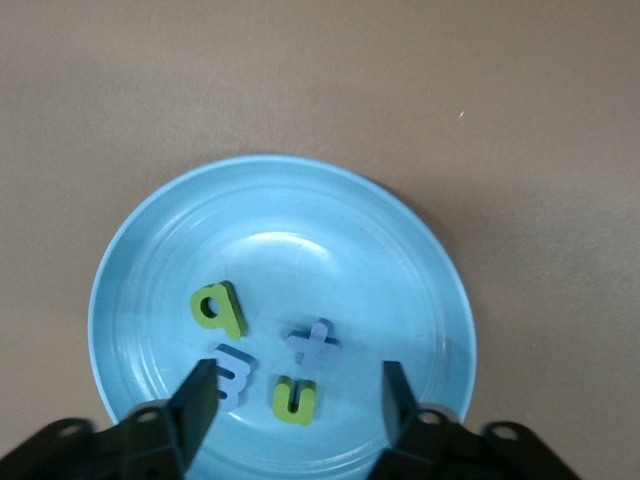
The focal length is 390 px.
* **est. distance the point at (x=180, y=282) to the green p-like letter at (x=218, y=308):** 25 millimeters
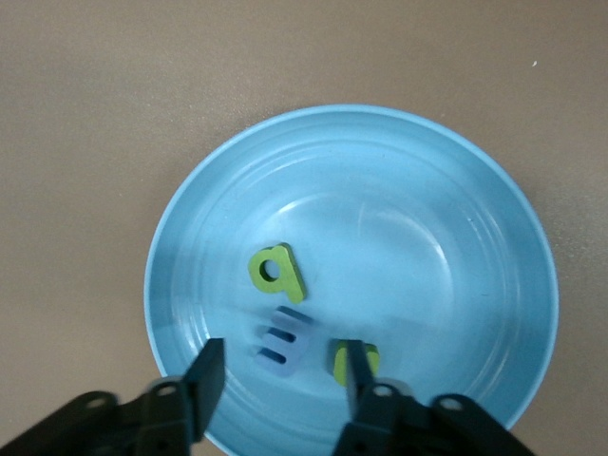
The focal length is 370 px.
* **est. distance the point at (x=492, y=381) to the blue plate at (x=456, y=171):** 109 millimeters
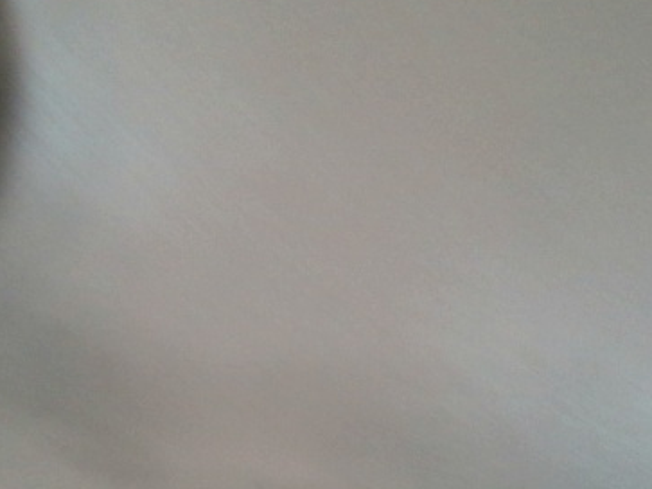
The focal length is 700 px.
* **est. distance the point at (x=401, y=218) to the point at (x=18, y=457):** 165 millimeters
